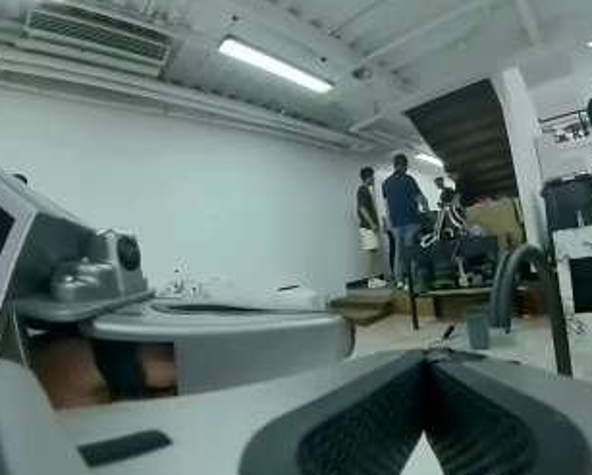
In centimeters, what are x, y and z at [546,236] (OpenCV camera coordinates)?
(275.4, 6.4, 243.3)

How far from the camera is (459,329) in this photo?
7.695 ft

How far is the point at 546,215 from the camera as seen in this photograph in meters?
2.181

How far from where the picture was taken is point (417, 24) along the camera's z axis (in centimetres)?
212.0

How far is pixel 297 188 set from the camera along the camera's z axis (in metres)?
4.150

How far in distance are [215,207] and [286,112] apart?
64.99 inches

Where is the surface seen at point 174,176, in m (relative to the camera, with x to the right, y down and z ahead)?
(-1.356, -0.627, 3.333)

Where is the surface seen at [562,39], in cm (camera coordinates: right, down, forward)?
(239.0, -196.7, 158.4)

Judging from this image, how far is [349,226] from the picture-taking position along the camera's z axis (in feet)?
15.075

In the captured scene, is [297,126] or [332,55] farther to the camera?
[297,126]

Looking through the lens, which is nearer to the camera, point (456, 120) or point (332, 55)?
point (332, 55)

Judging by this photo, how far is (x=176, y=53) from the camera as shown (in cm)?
277.2

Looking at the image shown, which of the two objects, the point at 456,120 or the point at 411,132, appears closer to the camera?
the point at 456,120

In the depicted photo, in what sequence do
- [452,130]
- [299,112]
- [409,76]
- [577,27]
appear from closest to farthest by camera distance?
1. [577,27]
2. [409,76]
3. [452,130]
4. [299,112]

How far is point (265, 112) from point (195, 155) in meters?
0.933

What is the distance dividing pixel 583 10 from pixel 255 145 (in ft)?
13.453

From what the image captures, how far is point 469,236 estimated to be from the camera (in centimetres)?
216.2

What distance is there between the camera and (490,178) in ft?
12.501

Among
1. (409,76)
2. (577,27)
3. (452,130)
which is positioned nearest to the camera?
(577,27)

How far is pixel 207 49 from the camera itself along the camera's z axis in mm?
2524

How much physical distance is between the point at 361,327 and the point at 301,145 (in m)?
2.639

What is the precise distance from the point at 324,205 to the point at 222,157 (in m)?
1.593

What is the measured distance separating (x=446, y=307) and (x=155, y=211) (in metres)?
3.254
